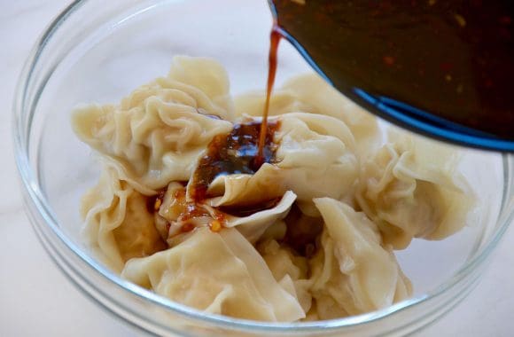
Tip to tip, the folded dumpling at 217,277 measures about 6.2 cm.
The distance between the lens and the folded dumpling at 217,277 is 34.0 cm.
